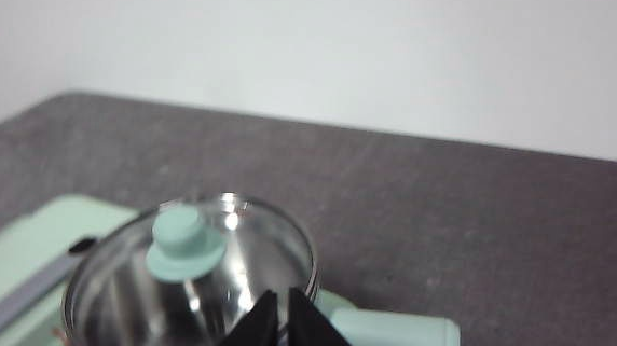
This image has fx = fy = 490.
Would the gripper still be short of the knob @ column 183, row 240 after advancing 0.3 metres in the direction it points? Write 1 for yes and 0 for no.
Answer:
0
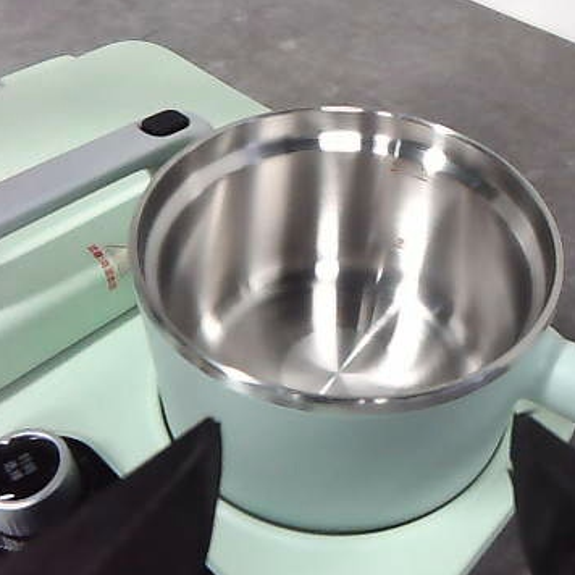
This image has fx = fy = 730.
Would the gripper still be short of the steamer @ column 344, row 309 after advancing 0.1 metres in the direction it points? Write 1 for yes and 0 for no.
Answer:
1
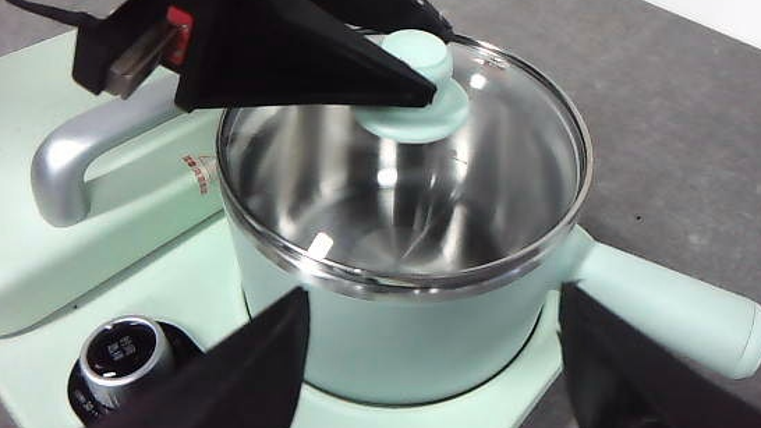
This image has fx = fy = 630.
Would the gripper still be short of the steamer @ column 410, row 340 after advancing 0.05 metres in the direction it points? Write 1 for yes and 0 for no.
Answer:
1
